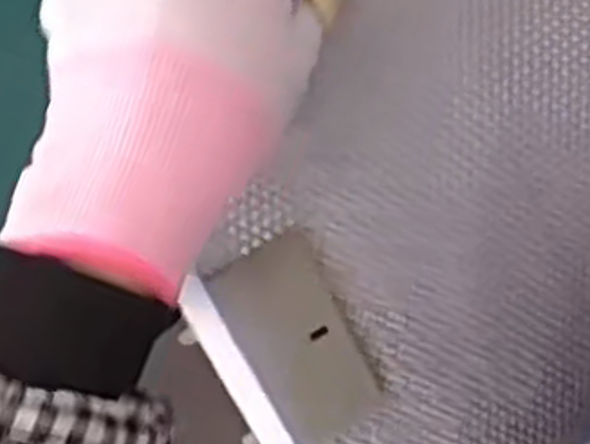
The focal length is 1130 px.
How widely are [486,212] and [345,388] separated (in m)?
0.094

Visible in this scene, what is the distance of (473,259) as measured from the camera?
1.537 ft

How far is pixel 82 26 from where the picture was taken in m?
0.362

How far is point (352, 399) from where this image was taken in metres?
0.456

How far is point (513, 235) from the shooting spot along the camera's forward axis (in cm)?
47.4

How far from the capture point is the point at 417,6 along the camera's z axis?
17.22 inches

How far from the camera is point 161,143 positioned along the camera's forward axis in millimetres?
346

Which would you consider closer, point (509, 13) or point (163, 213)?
point (163, 213)

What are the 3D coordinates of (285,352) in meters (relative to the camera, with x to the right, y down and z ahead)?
(-0.003, 0.051, 0.443)

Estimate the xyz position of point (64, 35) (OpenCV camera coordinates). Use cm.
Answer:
(-7.4, -6.0, 36.6)

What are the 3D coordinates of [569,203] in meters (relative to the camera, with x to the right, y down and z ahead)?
(0.118, -0.008, 0.480)

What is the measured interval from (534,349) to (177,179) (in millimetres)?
206

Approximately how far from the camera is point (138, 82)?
347mm

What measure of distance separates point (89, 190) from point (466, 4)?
0.604 ft

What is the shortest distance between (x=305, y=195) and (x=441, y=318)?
0.271 ft

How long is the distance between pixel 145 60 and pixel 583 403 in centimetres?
25.7

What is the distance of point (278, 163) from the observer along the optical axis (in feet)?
1.400

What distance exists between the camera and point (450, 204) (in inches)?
18.11

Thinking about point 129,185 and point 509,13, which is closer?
point 129,185

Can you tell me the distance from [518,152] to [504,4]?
62 millimetres
